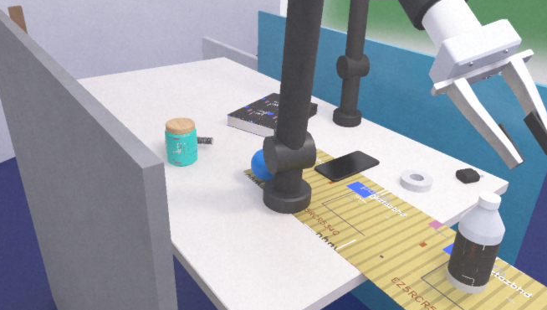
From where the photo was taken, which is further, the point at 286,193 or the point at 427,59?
the point at 427,59

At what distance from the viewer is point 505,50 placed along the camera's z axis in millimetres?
368

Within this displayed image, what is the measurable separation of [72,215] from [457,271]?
669 mm

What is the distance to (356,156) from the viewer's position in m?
1.068

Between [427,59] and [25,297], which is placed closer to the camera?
[427,59]

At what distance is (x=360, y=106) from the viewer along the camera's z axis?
5.140ft

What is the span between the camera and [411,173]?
0.978 m

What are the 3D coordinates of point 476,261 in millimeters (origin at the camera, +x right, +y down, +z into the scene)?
(310, 163, 653)

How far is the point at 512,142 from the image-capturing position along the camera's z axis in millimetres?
354

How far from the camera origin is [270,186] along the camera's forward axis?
88.2 cm

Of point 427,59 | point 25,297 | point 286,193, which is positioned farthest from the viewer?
point 25,297

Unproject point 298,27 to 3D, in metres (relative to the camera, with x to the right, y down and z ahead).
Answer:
(0.040, -0.204, 0.681)

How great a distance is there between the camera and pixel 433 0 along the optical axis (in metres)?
0.398

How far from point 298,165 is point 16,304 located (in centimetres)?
159.6

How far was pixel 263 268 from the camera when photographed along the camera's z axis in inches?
28.46

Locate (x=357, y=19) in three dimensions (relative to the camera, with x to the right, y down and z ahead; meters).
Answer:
(0.223, -0.357, 1.119)

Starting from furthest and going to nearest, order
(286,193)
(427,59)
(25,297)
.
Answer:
(25,297), (427,59), (286,193)

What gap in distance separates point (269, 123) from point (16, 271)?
152.5cm

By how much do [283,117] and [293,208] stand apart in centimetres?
18.7

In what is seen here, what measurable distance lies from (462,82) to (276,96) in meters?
1.009

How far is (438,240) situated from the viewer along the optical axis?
2.609 ft

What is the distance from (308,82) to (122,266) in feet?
1.346
